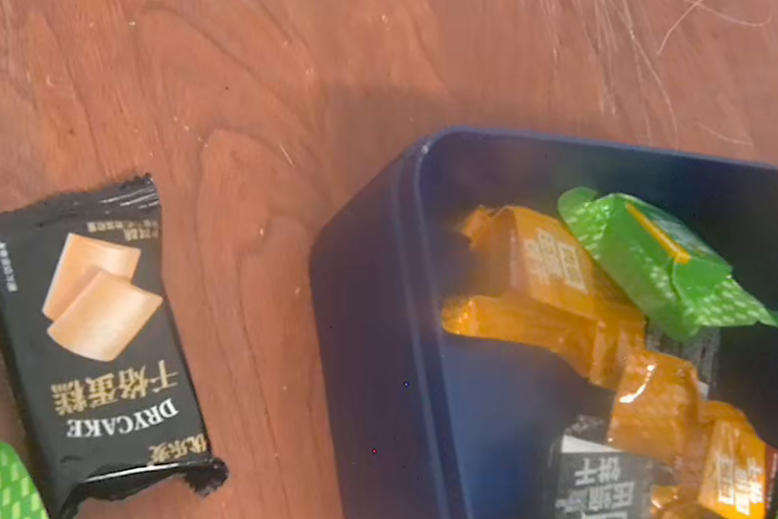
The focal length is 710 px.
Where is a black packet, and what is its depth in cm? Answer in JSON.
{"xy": [107, 402], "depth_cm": 17.6}
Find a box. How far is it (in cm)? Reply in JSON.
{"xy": [389, 244], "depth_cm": 18.9}
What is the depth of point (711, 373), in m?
0.281
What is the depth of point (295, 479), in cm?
21.2
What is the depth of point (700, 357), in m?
0.274
